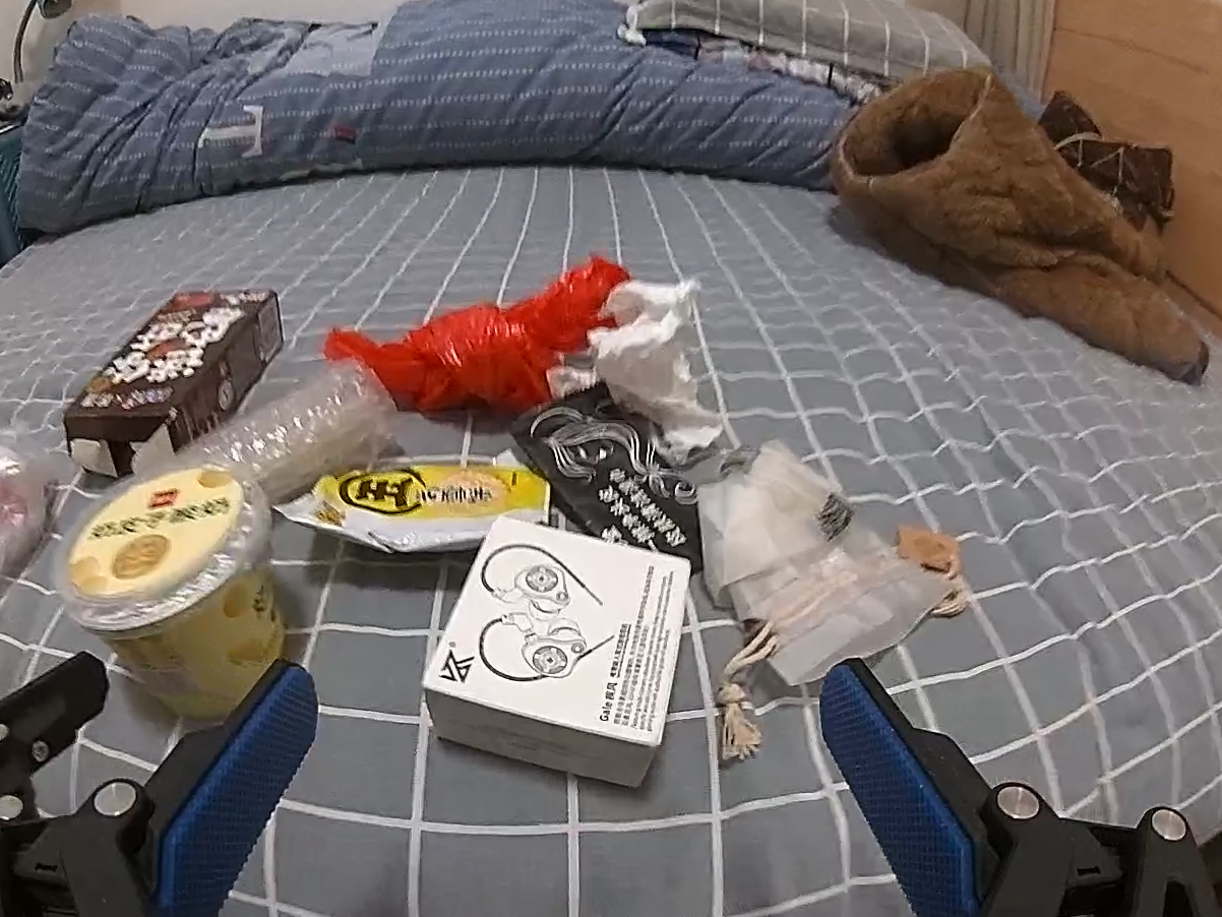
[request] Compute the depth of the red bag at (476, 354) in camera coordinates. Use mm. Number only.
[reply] 305
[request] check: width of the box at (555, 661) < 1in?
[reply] No.
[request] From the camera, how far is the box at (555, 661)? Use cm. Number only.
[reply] 18
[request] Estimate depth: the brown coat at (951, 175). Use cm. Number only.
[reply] 49
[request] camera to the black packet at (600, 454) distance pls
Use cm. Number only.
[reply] 30
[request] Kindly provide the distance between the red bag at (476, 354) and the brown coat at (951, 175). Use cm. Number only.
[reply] 53
